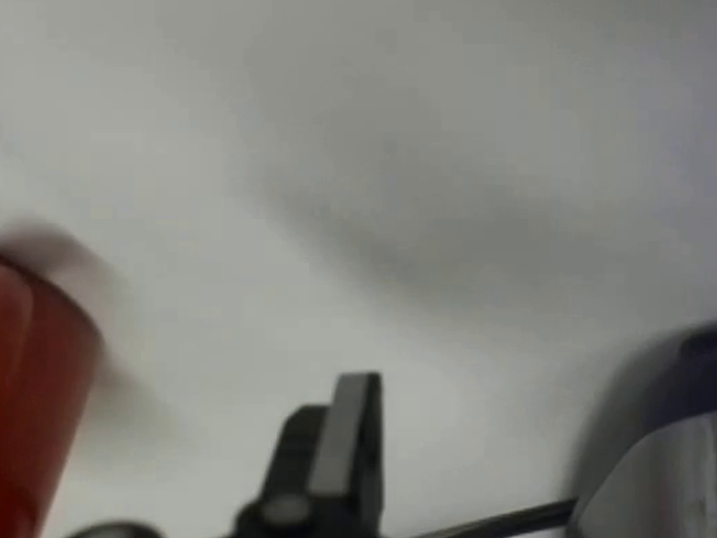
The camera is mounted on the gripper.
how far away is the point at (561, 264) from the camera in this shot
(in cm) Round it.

Around 18 centimeters.

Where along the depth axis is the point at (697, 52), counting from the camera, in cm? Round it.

13 centimeters, roughly.

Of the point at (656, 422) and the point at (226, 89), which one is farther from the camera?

The point at (656, 422).

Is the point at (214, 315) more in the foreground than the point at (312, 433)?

no

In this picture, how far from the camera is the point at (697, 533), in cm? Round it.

Approximately 17 centimeters.

